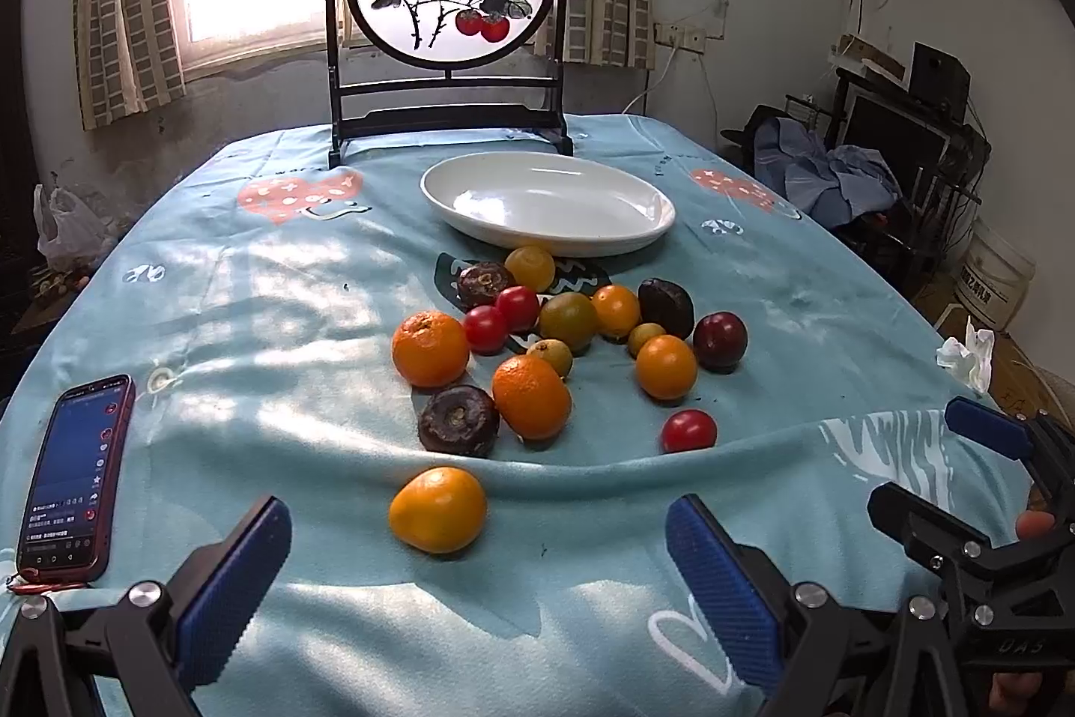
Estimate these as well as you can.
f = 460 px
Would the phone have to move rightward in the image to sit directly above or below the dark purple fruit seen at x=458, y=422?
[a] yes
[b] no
a
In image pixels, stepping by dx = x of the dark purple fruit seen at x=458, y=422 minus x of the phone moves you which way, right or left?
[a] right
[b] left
a
